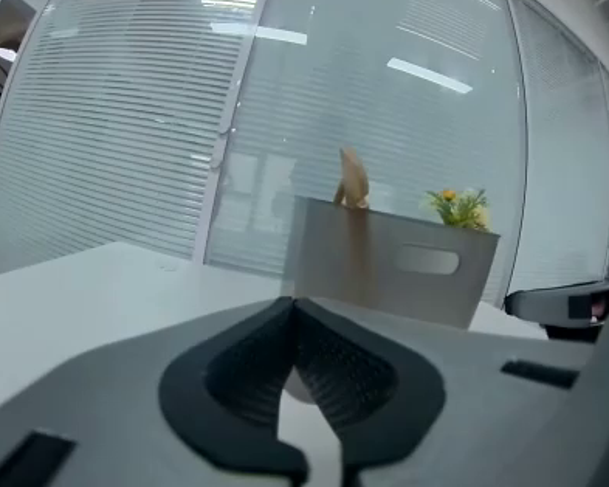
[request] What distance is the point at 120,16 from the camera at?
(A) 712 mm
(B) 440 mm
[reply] (B)
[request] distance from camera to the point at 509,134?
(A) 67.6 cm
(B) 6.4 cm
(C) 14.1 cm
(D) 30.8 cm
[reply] (A)
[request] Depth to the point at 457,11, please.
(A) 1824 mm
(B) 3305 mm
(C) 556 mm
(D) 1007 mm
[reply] (C)
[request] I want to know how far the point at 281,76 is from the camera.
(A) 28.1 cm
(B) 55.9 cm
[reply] (B)
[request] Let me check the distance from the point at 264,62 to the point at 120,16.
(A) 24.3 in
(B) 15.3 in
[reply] (A)
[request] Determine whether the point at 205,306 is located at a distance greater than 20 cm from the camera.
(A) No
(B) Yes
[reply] (B)
